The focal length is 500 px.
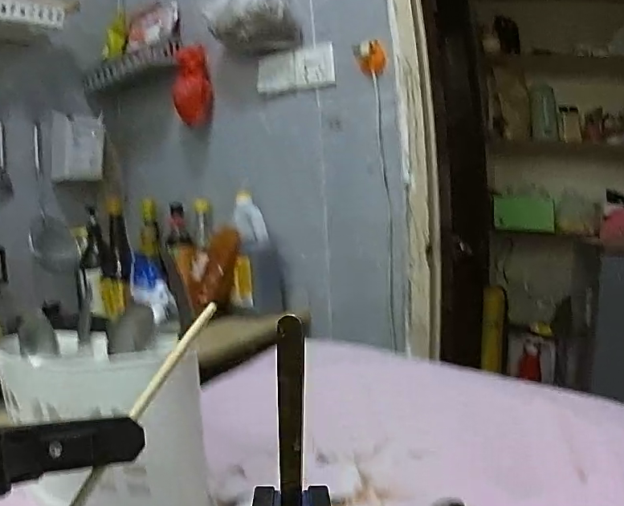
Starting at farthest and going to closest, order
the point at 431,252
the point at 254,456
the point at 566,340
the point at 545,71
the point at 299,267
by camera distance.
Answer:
the point at 545,71 → the point at 566,340 → the point at 299,267 → the point at 431,252 → the point at 254,456

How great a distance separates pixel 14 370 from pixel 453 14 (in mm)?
1865

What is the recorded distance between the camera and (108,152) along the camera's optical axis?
1.166 m

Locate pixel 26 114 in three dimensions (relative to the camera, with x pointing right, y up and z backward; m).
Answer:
(-0.642, 0.361, -0.985)

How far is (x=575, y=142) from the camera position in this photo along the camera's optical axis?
1828mm

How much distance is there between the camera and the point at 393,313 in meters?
0.936

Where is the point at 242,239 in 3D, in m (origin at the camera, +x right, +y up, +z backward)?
(-0.136, 0.028, -0.968)

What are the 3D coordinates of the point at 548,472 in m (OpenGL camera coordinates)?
(0.187, -0.158, -0.323)

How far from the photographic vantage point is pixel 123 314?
285 mm

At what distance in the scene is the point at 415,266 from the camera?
914mm

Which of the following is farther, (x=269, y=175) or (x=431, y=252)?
(x=269, y=175)

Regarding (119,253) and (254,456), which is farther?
(119,253)

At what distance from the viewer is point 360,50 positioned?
907mm

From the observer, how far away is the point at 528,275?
78.70 inches

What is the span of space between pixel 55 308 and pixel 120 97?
2.208 feet

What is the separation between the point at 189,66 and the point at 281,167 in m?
0.325

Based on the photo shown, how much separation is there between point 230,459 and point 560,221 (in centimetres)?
188.9

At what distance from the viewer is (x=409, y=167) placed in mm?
904

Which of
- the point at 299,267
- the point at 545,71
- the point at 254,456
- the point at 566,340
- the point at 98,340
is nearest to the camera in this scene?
the point at 98,340

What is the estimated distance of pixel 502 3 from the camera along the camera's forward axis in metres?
1.952

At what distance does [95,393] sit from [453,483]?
25.9 cm

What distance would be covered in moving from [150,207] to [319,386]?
2.487 feet

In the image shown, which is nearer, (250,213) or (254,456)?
(254,456)
